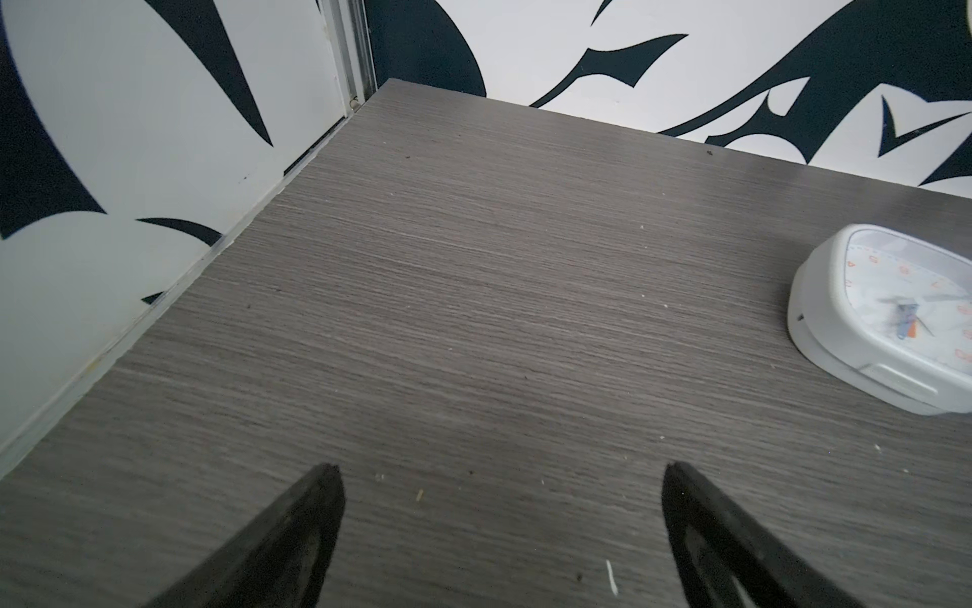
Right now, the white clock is 23.7 cm from the gripper tips.
